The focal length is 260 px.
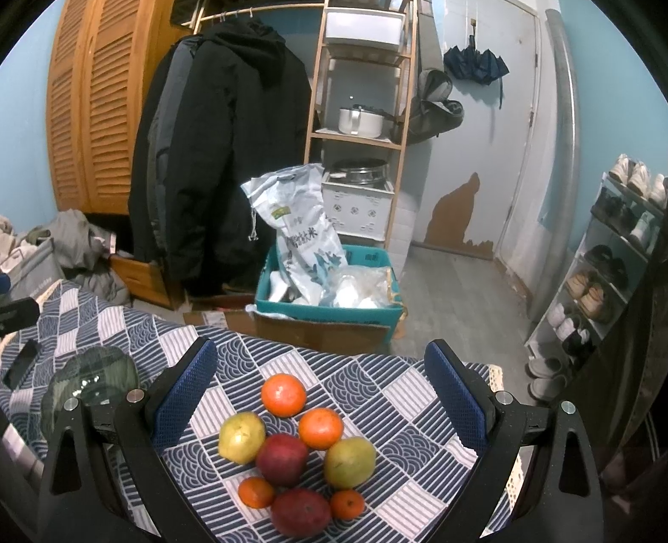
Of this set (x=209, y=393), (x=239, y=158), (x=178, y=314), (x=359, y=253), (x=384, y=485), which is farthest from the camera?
(x=178, y=314)

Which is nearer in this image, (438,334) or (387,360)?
(387,360)

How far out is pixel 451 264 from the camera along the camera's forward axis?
1582 millimetres

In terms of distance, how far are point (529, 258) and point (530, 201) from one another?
36.6 cm

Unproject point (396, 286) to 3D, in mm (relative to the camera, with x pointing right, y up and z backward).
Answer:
(159, -37, -655)

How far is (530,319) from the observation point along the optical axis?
3.839 feet

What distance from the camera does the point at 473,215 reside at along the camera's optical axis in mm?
1560

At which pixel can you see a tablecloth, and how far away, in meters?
[376, 390], 0.398 meters

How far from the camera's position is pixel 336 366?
42.0 centimetres

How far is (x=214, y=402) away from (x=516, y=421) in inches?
15.96

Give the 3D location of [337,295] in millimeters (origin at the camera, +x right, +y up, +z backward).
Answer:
(9, -58, -639)

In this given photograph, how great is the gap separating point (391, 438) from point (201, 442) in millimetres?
283

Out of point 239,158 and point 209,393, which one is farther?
point 239,158

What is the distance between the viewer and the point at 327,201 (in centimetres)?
78.0

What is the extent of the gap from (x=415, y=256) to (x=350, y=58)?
47.21 inches

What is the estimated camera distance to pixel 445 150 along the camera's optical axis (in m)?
1.360

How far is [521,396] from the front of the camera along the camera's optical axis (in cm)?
77.4

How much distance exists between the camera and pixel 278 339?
0.645 metres
